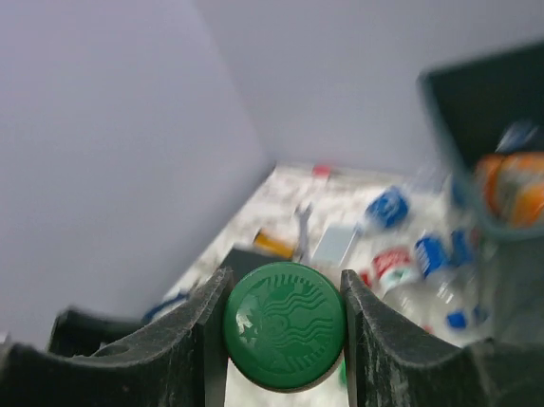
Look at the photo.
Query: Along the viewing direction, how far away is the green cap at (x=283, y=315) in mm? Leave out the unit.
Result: 116
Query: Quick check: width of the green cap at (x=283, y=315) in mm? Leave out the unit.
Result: 38
